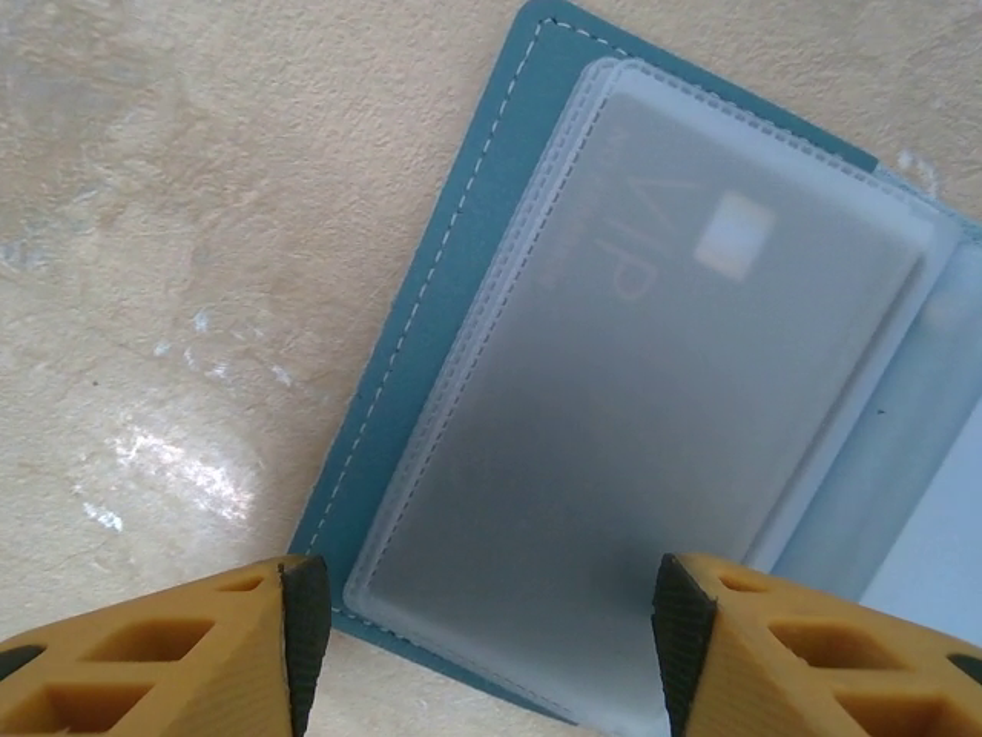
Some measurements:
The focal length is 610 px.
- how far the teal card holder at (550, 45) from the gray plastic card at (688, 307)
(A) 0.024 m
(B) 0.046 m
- B
